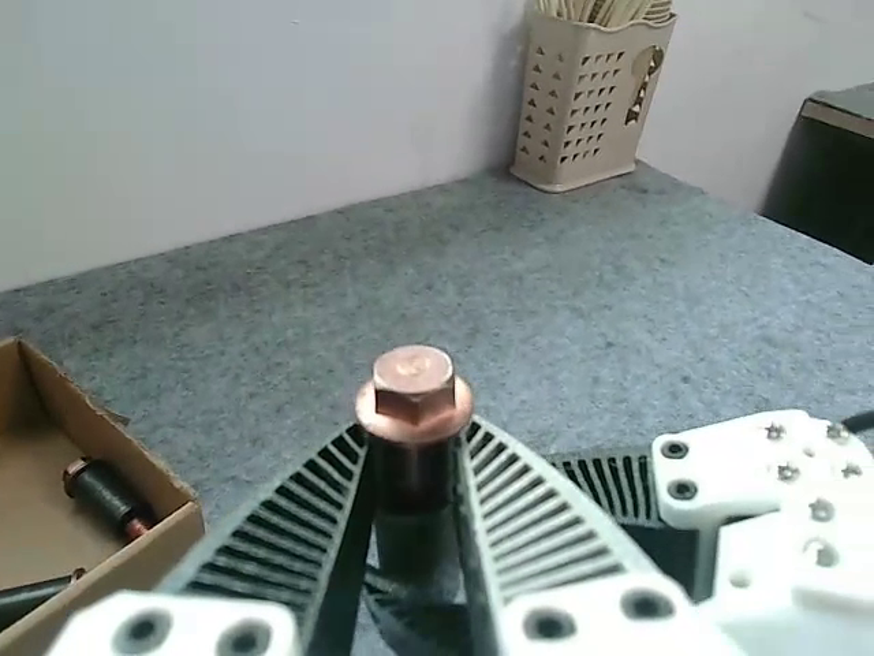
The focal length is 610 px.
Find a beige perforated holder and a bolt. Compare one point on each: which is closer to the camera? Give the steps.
Beige perforated holder: pixel (591, 89), depth ~ 60.8 cm
Bolt: pixel (414, 388), depth ~ 10.4 cm
Comparison: 10.4 < 60.8
Closer to the camera: bolt
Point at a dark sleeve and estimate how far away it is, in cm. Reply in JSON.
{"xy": [411, 498], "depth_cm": 11.5}
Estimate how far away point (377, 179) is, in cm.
58.5
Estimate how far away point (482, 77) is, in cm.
60.7
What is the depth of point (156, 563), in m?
0.226
